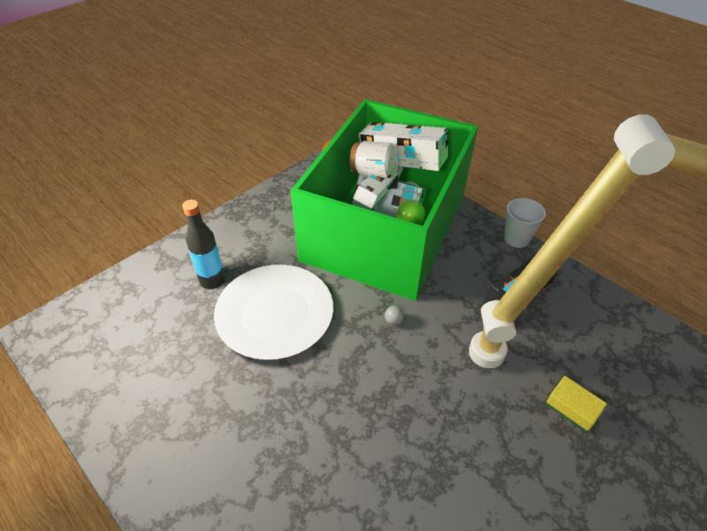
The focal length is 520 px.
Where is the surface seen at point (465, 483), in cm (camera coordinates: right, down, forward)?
(19.5, 38.1, 91.4)

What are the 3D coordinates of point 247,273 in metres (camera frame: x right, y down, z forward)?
(-0.244, 0.019, 1.210)

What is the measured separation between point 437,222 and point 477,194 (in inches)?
72.63

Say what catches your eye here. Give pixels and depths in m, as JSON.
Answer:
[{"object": "sponge", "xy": [576, 404], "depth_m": 0.975}, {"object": "ball", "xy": [394, 315], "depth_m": 1.111}, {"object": "box", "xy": [411, 143], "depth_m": 1.233}]

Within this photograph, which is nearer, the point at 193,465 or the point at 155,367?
the point at 193,465

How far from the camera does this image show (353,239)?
3.693 feet

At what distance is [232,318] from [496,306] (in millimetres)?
554

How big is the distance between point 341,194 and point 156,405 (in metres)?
0.68

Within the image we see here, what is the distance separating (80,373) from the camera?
1.05 meters

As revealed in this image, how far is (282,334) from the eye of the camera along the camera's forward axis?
1.12 m

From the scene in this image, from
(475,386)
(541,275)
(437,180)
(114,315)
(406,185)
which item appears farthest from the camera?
(437,180)

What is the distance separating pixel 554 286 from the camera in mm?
1217

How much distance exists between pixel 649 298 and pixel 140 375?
2.22 metres

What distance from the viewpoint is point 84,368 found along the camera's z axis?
3.484 feet

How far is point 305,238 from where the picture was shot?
3.910ft

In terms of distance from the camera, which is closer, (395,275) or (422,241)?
(422,241)

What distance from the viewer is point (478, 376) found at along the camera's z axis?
105.6cm

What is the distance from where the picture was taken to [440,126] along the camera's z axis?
4.261ft
